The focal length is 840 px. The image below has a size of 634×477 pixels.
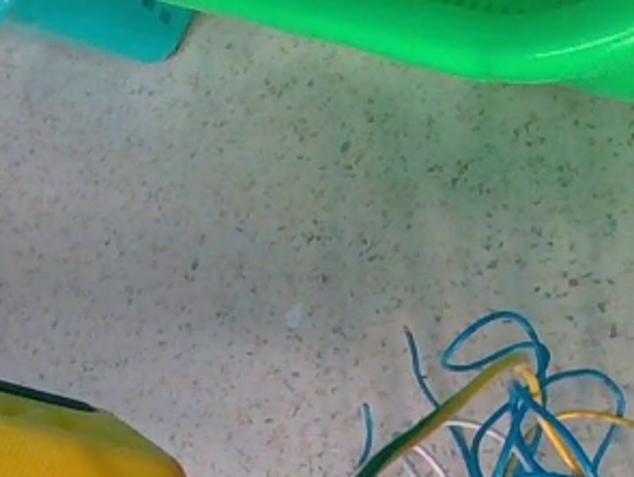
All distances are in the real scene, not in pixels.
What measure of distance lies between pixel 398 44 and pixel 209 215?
0.18m

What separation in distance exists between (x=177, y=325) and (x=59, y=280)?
0.307 feet

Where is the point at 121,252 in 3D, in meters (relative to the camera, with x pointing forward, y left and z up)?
(0.402, 0.093, -0.007)

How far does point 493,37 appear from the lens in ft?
0.64

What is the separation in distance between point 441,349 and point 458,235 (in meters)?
0.04

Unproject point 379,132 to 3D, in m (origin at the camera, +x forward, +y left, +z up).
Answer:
(0.333, -0.024, 0.041)

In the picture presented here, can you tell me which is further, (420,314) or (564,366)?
(420,314)

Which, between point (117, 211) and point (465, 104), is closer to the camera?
point (465, 104)

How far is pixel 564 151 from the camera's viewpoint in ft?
0.93

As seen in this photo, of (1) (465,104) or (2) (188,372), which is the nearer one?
(1) (465,104)

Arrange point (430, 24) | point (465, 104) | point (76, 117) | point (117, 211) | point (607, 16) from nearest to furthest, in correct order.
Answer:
point (607, 16)
point (430, 24)
point (465, 104)
point (117, 211)
point (76, 117)

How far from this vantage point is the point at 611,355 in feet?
0.83

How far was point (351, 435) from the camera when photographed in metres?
0.30

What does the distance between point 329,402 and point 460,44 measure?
151 millimetres

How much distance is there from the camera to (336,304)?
0.32 metres

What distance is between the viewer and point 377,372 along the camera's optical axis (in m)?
0.30

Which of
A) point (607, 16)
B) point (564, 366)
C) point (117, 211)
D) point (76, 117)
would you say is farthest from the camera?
point (76, 117)

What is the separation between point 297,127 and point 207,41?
8.5cm

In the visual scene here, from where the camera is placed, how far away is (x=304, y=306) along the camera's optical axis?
1.073 ft

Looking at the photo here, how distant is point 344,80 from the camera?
352mm

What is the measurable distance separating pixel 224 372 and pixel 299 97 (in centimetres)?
12.0

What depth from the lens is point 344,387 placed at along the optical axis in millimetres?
303

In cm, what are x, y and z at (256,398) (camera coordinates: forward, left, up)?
(32.6, 2.4, -6.3)
